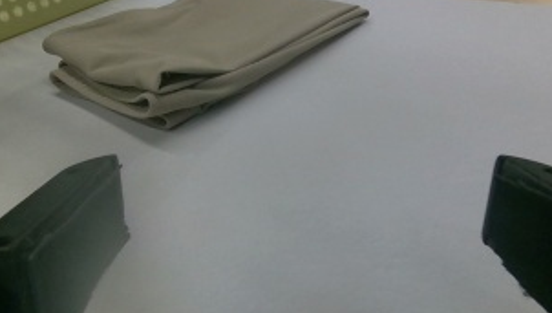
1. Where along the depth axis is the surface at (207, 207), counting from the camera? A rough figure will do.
It's about 19 cm away.
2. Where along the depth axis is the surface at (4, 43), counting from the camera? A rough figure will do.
It's about 39 cm away.
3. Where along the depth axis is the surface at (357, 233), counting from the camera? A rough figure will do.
It's about 17 cm away.
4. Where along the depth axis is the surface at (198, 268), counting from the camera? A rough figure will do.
It's about 16 cm away.
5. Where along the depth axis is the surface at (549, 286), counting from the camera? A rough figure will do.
It's about 8 cm away.
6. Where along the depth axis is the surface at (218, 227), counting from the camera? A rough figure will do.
It's about 18 cm away.
